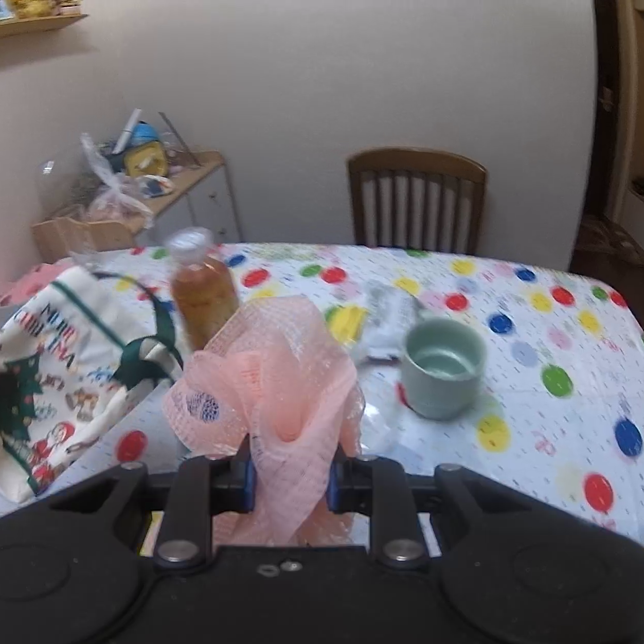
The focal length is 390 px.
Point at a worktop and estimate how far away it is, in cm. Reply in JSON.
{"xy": [533, 411], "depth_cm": 36.5}
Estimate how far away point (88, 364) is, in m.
0.262
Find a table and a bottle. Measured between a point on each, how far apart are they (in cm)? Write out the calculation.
Table: at (559, 437), depth ≈ 33.4 cm
Bottle: at (201, 293), depth ≈ 35.6 cm
Difference across the image ≈ 40.2 cm
Depth difference = 35.6 - 33.4 = 2.2 cm
Distance = √(difference across the image² + depth difference²) = √(40.2² + 2.2²) = 40.3 cm
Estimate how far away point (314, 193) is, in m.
1.272
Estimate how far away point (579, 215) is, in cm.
103.4
